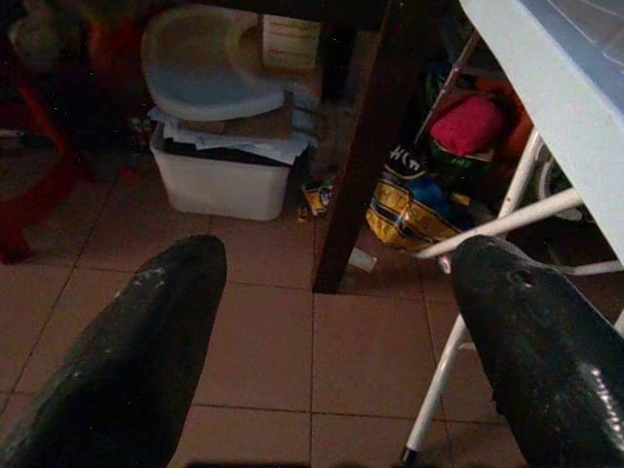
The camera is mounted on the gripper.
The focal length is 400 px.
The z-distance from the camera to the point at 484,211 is 0.855 metres.
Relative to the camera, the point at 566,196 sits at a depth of 0.442 metres.
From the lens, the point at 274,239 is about 1.026 metres away.
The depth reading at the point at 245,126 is 0.871 metres.
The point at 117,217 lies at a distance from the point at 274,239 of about 0.409 metres.
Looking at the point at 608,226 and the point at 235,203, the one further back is the point at 235,203.
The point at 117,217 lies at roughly 1.023 metres from the camera.
